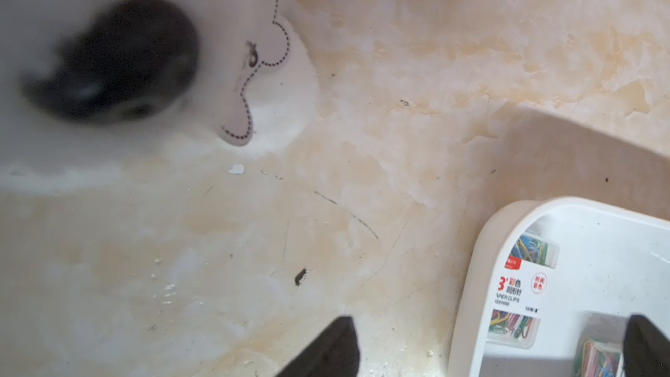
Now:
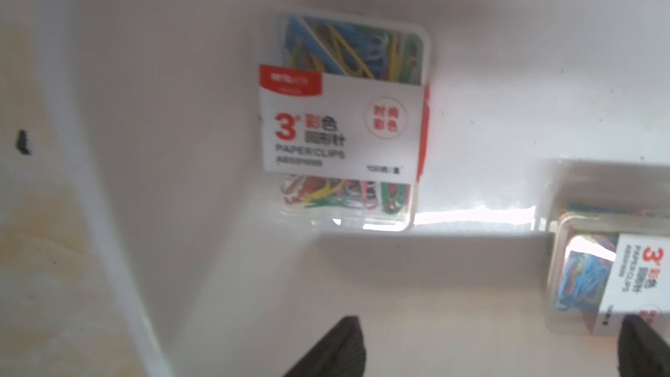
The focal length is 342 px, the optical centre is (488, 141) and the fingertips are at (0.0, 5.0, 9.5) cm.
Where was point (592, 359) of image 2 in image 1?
out of view
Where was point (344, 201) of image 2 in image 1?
[510, 327]
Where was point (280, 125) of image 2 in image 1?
[499, 282]
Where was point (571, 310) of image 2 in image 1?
out of view
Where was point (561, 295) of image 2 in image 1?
out of view
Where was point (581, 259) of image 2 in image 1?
[602, 369]
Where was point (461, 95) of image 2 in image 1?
[561, 274]
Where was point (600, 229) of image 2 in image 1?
[610, 350]
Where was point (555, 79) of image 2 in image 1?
[589, 268]
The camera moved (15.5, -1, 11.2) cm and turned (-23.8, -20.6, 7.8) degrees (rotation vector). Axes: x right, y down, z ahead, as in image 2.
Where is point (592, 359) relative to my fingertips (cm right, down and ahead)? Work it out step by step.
In image 1: out of view, so can't triangulate
Depth ≈ 14.5 cm
Right of the camera ≈ 4.4 cm
Down from the camera ≈ 8.7 cm
From the fingertips = (right, down, depth) - fingertips = (4.4, 8.7, 14.5) - (0.0, 5.0, 9.5) = (4.4, 3.7, 5.0) cm
If I closed now, would that point be between the fingertips? no
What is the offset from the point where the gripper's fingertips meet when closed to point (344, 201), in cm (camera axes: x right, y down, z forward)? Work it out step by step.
In image 1: (510, 327)
Lens distortion: small
Without the rotation = (510, 327) rotated by (23.8, 20.6, -7.8) degrees = (648, 165)
Disparity in x = 648 - 344 = 304 px
Pixels from centre = 648 - 488 = 160 px
Depth = (focal length × move right - pixels from centre × move ahead) / disparity = (342 × 15.5 - 160 × 11.2) / 304 = (5301 - 1792) / 304 = 3509 / 304 = 11.5 cm
Right of the camera = (x - centre x) × depth / focal length = (344 - 488) × 11.5 / 342 = -4.8 cm
Down from the camera = (y - centre y) × depth / focal length = (201 - 141) × 11.5 / 342 = 2.0 cm
From the fingertips = (right, down, depth) - fingertips = (-4.8, 2.0, 11.5) - (0.0, 5.0, 9.5) = (-4.8, -3.0, 2.0) cm
If I closed now, would that point be between the fingertips? no
